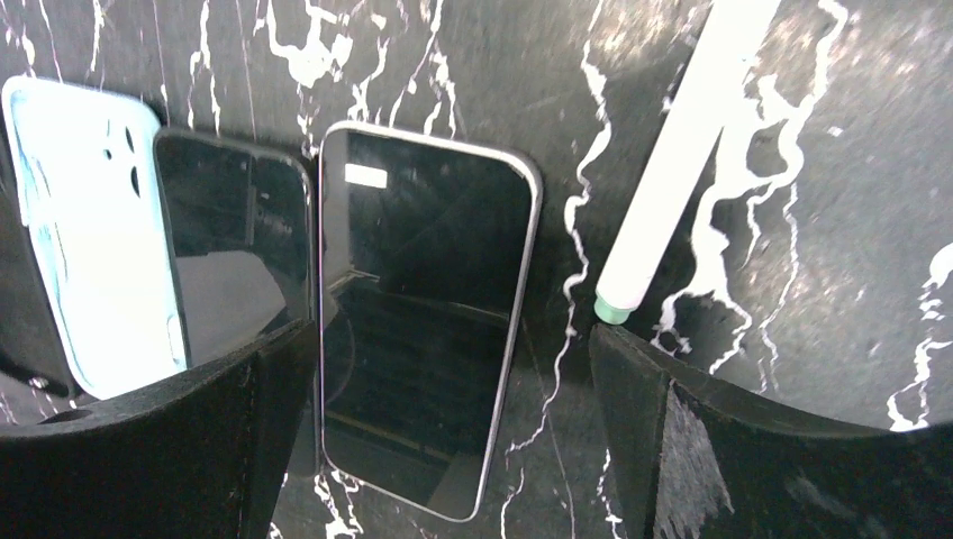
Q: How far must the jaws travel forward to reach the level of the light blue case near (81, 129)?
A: 9 cm
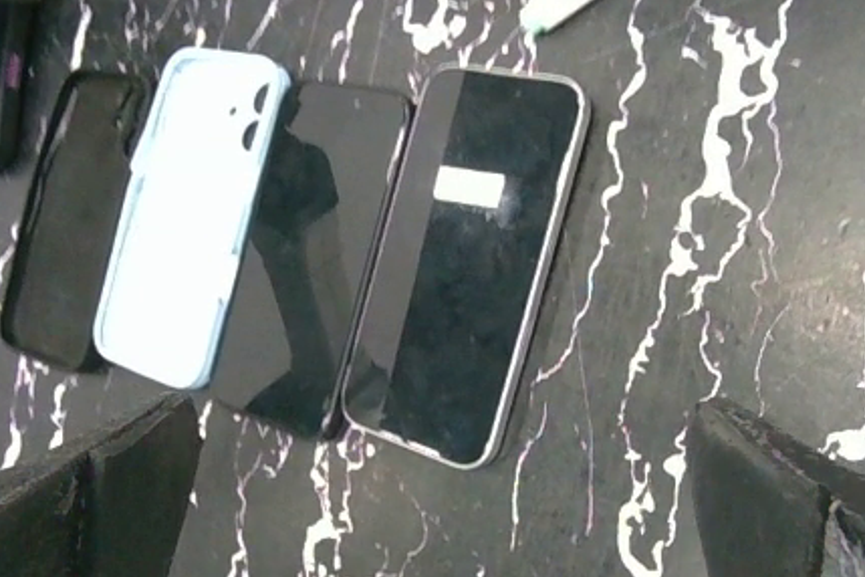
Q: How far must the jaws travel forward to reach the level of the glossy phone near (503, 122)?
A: 18 cm
